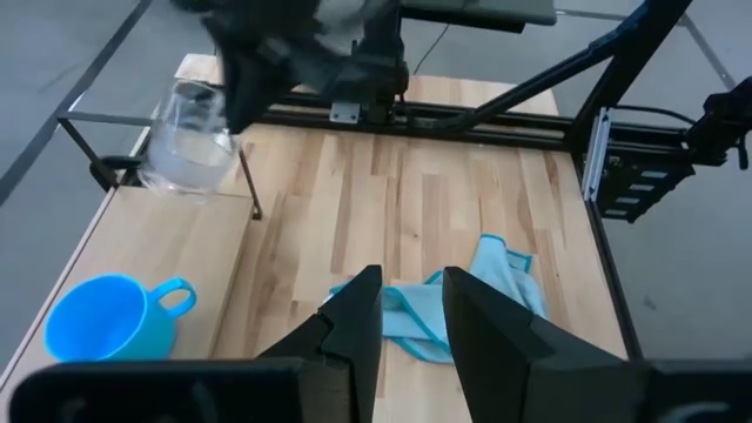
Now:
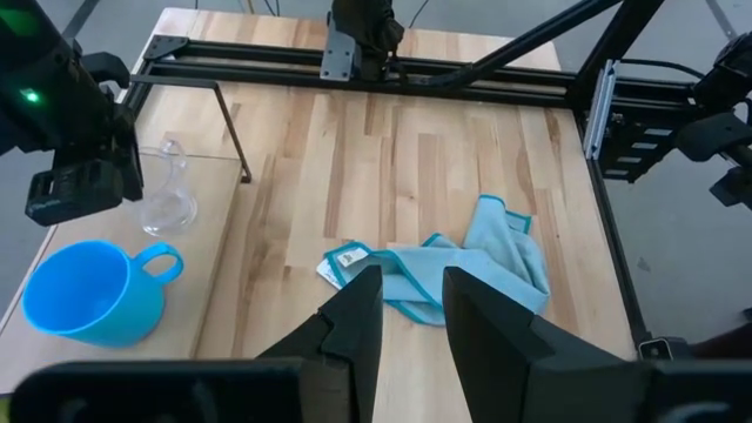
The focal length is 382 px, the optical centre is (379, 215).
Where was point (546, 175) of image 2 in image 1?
[546, 215]
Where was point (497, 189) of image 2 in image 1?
[498, 229]
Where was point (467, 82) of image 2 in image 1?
[469, 126]
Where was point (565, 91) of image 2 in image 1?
[563, 135]
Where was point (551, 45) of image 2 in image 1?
[550, 92]
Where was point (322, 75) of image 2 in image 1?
[332, 118]
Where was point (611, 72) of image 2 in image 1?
[606, 118]
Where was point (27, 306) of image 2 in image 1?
[48, 336]
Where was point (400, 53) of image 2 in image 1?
[406, 98]
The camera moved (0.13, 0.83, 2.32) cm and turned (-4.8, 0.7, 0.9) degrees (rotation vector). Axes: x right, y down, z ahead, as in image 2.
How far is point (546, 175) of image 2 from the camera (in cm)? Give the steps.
Same point in image 1: (546, 215)
Lens distortion: small
With the camera's turn undone = (546, 215) rotated by (4.8, -0.7, -0.9) degrees = (541, 180)
Disparity in x = 541 − 546 = -5 px, too small to triangulate
Depth ≈ 64.6 cm
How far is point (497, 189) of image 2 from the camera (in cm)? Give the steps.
Same point in image 1: (498, 229)
Lens distortion: small
With the camera's turn undone = (498, 229) rotated by (4.8, -0.7, -0.9) degrees = (493, 195)
Disparity in y = 195 − 189 = 6 px, too small to triangulate
Depth ≈ 62.0 cm
